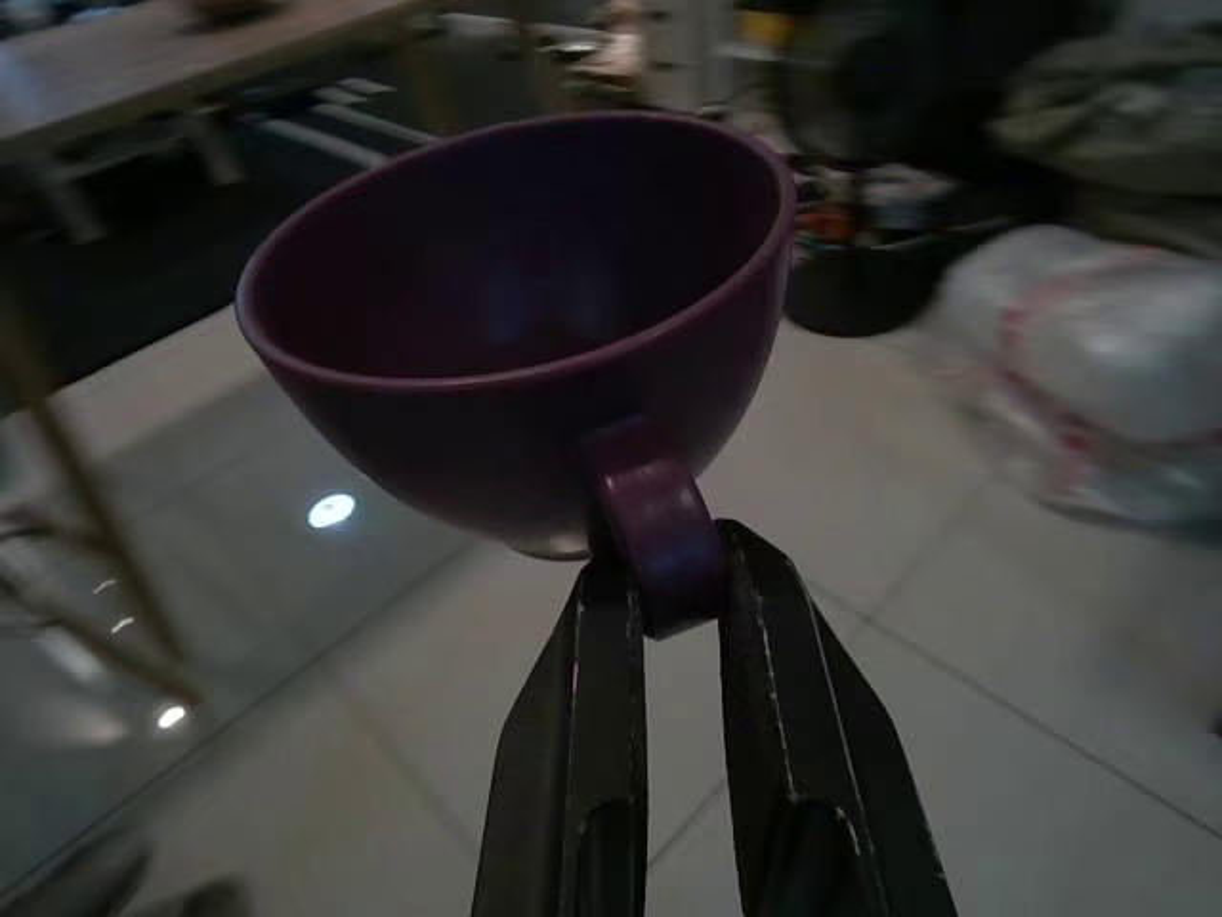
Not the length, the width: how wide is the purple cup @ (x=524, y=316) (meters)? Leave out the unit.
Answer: 0.086
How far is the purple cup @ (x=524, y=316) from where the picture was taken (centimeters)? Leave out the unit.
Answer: 17.6
